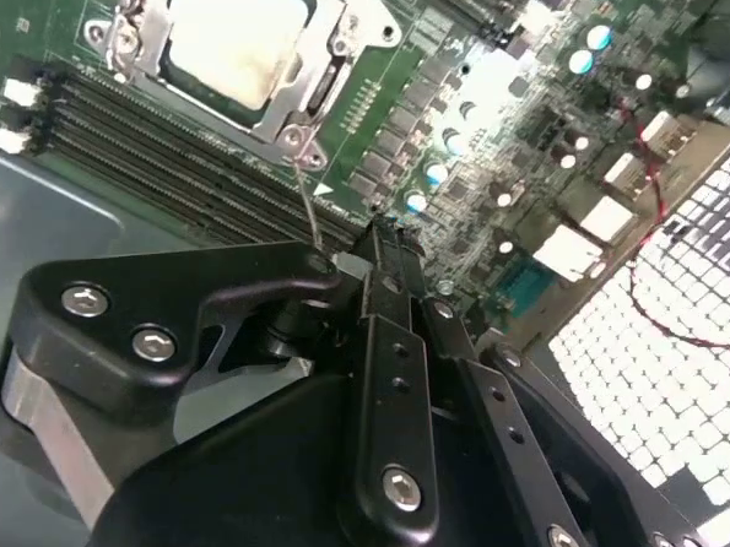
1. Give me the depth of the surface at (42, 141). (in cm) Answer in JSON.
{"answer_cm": 19.1}
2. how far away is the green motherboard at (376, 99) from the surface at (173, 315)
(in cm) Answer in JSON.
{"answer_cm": 14.2}
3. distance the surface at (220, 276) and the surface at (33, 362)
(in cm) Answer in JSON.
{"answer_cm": 3.3}
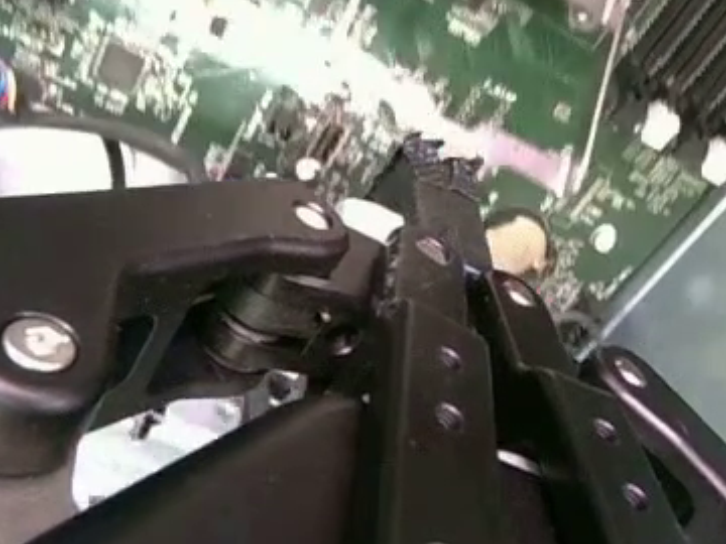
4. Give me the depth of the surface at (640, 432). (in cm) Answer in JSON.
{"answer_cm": 11.1}
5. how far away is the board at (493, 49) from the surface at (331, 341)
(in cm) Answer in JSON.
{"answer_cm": 12.3}
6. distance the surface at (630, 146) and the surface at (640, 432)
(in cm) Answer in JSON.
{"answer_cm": 13.2}
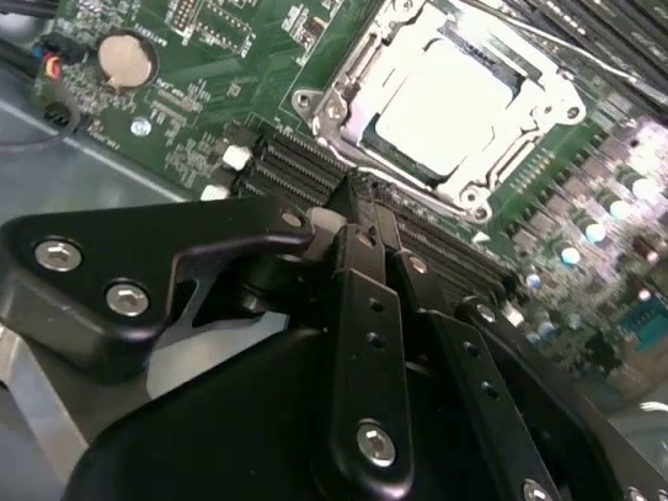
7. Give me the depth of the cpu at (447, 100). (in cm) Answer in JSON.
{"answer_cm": 18.6}
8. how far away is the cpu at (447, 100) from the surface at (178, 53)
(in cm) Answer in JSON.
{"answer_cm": 10.5}
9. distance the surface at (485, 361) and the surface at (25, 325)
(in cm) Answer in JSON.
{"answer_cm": 7.6}
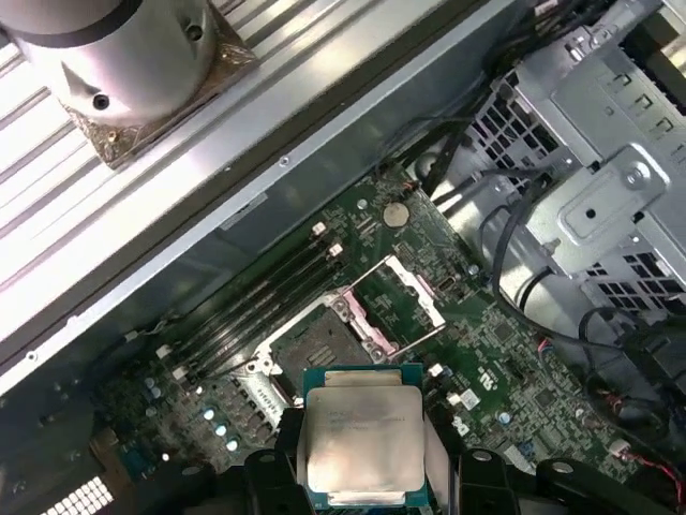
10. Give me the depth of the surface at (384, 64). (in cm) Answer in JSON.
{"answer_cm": 19.0}
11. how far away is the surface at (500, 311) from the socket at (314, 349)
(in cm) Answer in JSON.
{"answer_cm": 14.6}
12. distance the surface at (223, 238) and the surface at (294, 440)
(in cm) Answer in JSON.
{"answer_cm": 14.3}
